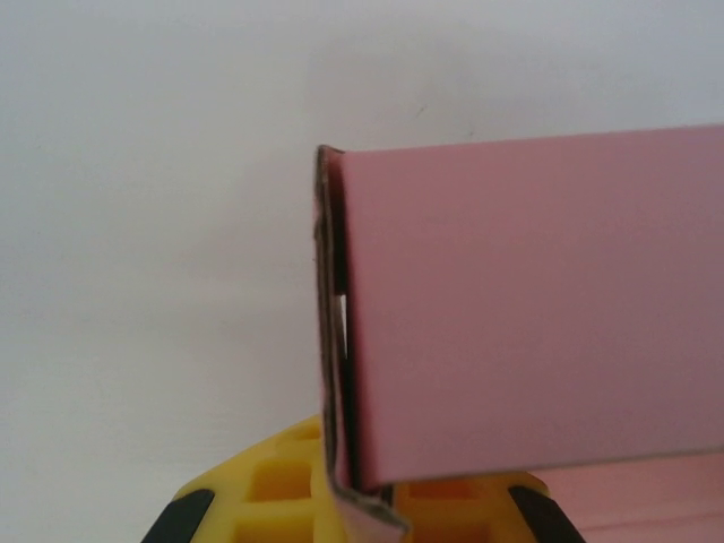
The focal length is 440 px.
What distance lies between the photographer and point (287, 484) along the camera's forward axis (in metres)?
0.072

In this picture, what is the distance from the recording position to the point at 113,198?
256mm

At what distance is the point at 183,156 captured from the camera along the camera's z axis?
273mm

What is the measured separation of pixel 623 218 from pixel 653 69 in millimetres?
435

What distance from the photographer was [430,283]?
6.1 cm

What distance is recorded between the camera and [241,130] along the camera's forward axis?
11.27 inches

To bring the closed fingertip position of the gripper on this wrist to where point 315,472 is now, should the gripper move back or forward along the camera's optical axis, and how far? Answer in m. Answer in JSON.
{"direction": "back", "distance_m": 0.022}

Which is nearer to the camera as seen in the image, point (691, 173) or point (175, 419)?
point (691, 173)

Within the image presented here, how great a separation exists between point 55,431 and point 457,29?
0.382m

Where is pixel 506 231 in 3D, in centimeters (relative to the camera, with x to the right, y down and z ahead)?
(2.1, -0.6, 6.4)

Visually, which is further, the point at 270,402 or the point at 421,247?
the point at 270,402

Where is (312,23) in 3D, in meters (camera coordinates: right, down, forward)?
(-0.033, -0.182, 0.322)

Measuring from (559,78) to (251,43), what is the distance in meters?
0.247

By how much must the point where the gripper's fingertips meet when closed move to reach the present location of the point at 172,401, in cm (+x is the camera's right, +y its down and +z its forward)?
(-10.0, 3.4, 14.2)

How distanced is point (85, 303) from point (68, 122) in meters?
0.112

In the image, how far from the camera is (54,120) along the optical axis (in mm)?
260

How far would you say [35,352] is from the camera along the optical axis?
0.226 meters

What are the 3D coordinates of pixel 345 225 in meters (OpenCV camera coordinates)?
(-0.002, -0.007, 0.066)

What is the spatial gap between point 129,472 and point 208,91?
230mm

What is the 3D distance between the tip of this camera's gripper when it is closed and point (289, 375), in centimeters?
16.6

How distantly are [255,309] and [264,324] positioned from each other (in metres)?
0.010

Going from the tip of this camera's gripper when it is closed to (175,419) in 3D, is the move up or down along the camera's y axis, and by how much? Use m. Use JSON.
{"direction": "down", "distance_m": 0.043}

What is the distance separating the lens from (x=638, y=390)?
0.056 meters

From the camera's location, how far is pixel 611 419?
0.055 metres

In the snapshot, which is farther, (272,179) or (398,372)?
(272,179)

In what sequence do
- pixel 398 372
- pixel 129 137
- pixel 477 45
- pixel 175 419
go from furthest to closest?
1. pixel 477 45
2. pixel 129 137
3. pixel 175 419
4. pixel 398 372

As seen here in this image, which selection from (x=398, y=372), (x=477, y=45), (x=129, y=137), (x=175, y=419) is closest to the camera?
(x=398, y=372)
